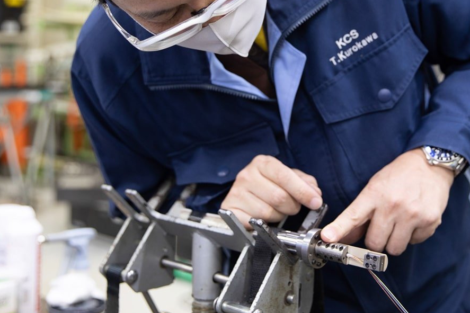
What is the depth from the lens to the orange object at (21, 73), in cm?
504.3
